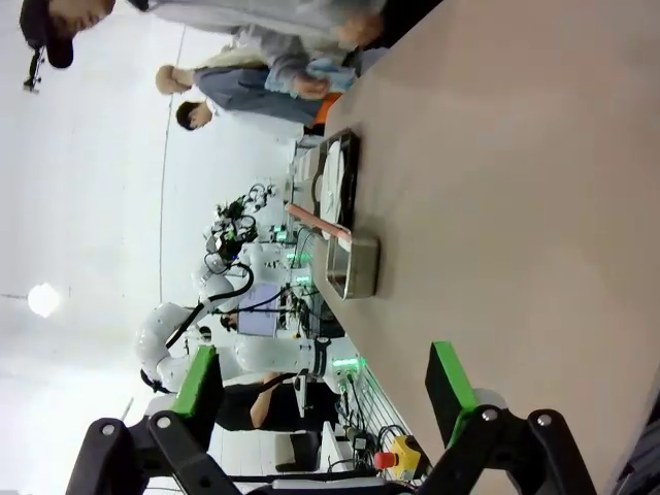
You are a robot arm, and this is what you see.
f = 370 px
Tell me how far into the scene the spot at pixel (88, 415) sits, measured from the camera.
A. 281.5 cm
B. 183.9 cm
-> A
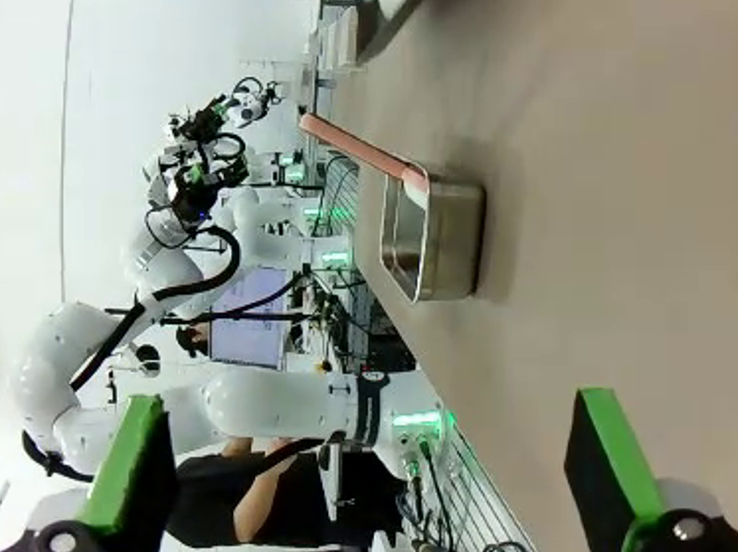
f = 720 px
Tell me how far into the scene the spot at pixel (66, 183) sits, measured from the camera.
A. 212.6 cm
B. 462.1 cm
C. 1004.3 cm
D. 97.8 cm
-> B
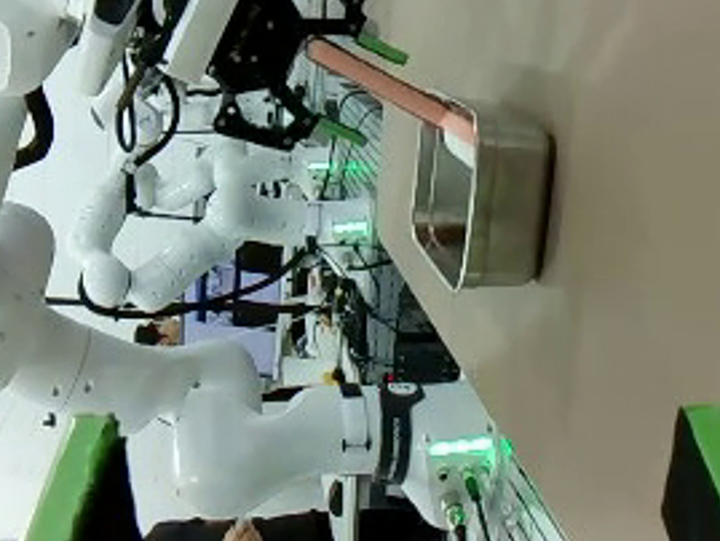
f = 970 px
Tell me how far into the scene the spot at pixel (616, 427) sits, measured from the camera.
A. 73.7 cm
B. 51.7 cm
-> B
